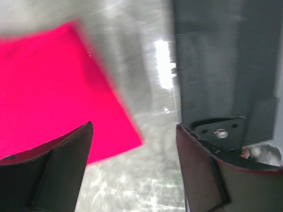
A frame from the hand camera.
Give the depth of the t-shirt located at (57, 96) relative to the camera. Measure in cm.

19.6 cm.

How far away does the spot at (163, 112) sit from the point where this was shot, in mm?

215 mm.

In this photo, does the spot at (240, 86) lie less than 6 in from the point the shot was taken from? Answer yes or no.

No.

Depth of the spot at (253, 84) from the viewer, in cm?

20.6 cm.

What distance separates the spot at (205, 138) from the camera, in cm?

22.6 cm.

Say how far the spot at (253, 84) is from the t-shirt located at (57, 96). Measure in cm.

23.1 cm.

